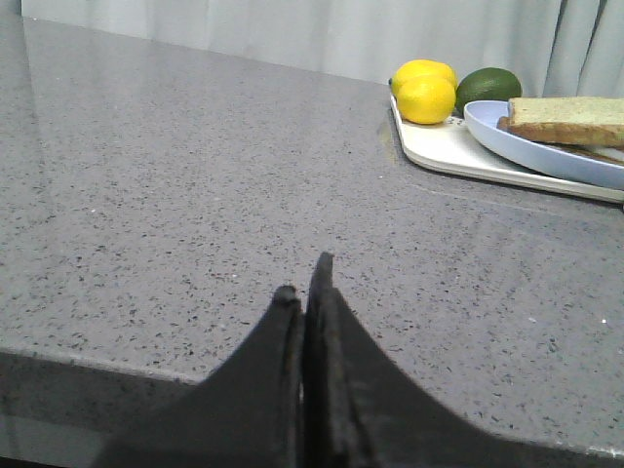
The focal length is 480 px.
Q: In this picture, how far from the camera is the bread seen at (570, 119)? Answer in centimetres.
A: About 46 cm.
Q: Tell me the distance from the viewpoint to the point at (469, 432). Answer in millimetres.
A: About 63 mm.
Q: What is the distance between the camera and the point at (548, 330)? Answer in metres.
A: About 0.25 m.
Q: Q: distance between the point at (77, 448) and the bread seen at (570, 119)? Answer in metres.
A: About 0.47 m.
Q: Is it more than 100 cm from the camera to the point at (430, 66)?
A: No.
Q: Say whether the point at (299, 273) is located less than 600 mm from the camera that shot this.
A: Yes.
